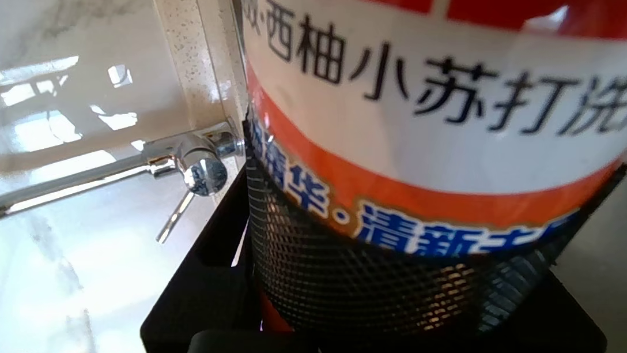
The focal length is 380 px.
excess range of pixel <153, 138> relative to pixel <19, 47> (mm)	102
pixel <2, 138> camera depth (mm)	411
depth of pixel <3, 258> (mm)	459
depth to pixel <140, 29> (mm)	429
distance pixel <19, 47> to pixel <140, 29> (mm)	119
